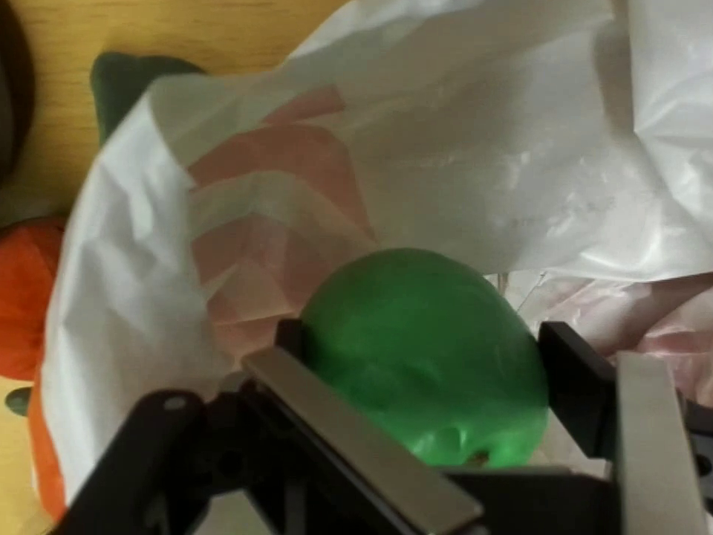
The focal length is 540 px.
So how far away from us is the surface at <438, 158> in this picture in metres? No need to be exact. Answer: 0.21
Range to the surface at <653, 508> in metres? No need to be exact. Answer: 0.08
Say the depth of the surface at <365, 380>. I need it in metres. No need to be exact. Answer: 0.13
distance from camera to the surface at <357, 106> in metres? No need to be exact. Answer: 0.21
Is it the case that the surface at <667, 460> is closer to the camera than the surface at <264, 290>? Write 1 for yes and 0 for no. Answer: 1
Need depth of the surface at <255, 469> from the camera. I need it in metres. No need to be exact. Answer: 0.11
